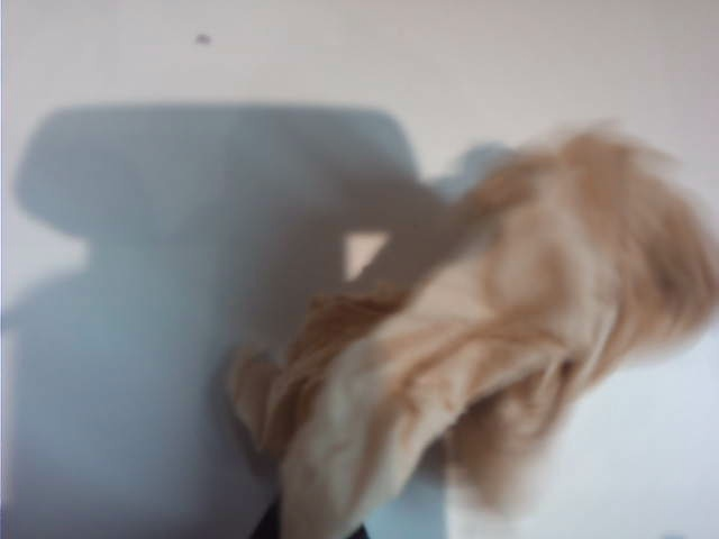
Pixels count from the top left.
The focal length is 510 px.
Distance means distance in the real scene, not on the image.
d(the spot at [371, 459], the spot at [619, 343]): 6.0 centimeters
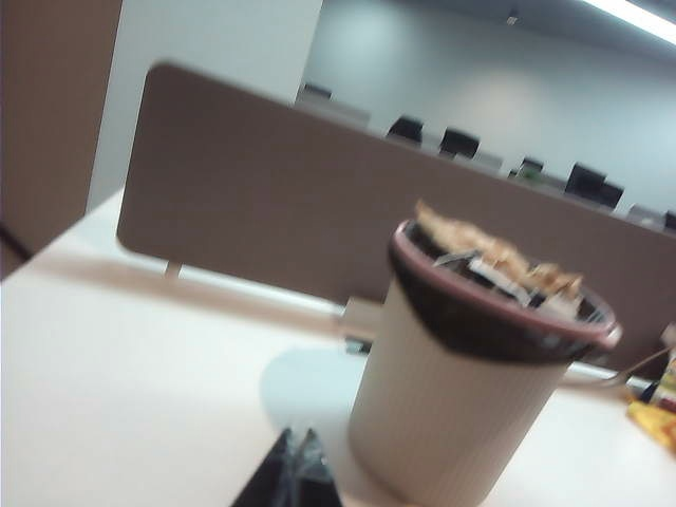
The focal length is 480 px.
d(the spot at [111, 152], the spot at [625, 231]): 173.3 centimeters
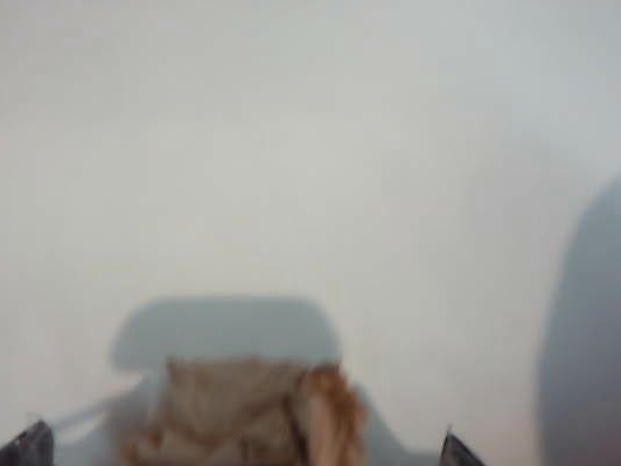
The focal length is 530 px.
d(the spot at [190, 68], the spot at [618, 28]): 26.8 centimeters
